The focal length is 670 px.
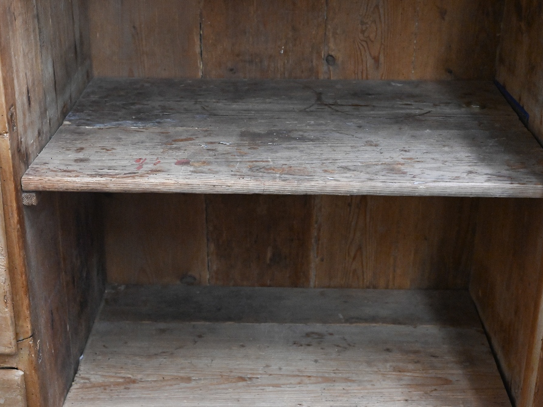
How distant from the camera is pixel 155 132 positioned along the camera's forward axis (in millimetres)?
1278

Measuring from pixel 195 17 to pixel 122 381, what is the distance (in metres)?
0.81

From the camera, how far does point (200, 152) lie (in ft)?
3.92

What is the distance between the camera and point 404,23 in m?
1.48

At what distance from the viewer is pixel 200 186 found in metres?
1.09

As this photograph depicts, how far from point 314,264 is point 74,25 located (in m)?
0.80

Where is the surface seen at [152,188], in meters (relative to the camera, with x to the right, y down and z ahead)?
(-0.19, -0.02, 1.08)

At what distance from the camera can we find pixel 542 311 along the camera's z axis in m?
1.17

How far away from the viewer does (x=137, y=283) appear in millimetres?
1718

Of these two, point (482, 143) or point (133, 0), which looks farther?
point (133, 0)

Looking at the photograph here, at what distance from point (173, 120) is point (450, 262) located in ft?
2.65

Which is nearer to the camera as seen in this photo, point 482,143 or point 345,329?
point 482,143

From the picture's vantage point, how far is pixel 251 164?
1.15 m

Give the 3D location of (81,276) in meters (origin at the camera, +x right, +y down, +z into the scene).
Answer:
(-0.42, 0.16, 1.48)

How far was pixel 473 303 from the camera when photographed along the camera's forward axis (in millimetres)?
1670

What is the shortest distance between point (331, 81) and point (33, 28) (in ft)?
2.18

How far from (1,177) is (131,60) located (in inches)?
21.6

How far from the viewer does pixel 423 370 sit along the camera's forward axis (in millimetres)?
1457

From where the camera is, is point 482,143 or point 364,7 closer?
point 482,143

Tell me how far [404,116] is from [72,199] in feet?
2.33

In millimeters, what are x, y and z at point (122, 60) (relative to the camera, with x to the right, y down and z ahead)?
(-340, -326, 1519)
